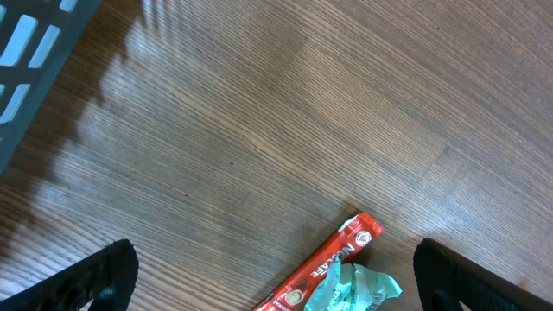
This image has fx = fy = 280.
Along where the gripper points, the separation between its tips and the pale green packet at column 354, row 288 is 0.084 metres.
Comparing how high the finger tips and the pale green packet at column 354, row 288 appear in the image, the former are higher.
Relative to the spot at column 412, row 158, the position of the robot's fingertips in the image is lower.
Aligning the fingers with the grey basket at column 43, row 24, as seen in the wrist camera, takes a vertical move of 0.070 metres up.
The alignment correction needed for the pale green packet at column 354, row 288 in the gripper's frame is 0.063 metres right and 0.123 metres down.
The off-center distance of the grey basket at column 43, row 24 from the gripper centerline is 0.119 metres left.
